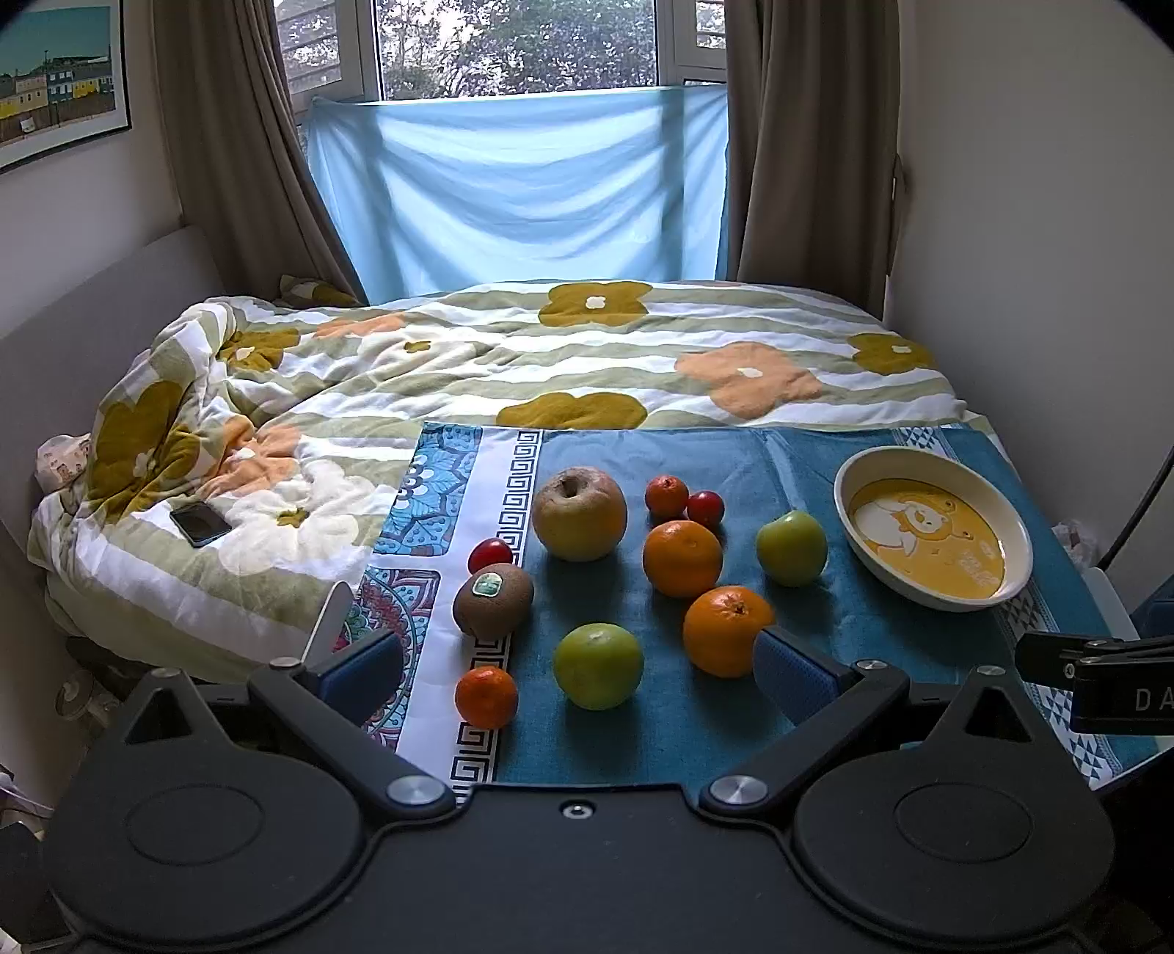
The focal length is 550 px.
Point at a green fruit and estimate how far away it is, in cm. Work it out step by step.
Pixel: (596, 657)
Opposite edges: (552, 666), (643, 666)
Size in pixels = 643 - 552 = 91 px
Real size ≈ 5.3 cm
Depth = focal length · real size / size in pixels = 550 · 5.3 / 91 = 32.0 cm
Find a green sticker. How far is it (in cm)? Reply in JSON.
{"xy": [486, 584], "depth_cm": 36.1}
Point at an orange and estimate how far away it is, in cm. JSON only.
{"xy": [723, 621], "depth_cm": 32.1}
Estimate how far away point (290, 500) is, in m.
0.812
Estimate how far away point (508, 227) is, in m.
1.539
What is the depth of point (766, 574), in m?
0.402
